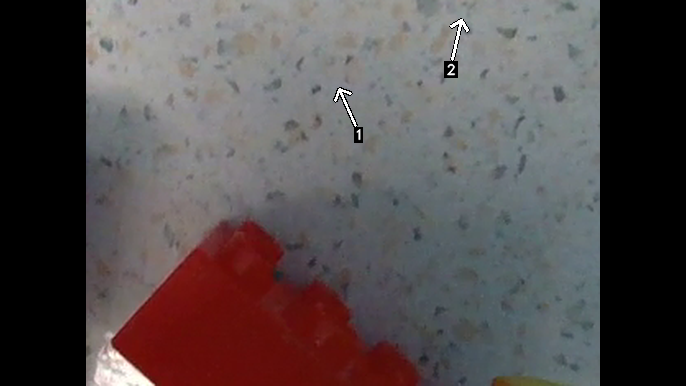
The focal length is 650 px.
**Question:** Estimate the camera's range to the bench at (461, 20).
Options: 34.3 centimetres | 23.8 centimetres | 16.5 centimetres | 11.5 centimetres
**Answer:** 11.5 centimetres

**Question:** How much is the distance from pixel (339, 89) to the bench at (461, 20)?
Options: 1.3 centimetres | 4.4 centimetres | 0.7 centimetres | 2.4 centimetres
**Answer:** 2.4 centimetres

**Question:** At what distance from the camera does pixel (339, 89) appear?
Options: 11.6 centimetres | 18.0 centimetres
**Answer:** 11.6 centimetres

